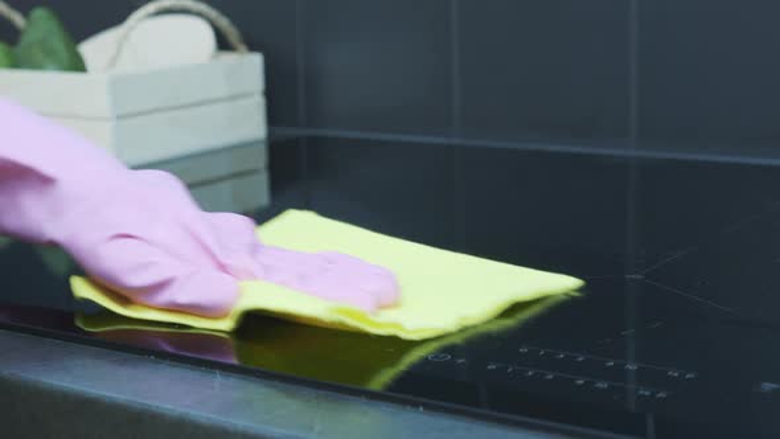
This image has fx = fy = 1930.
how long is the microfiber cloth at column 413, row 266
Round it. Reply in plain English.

Around 0.3 metres, longest side.

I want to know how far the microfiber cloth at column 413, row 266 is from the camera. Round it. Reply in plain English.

About 1.3 metres from the camera.

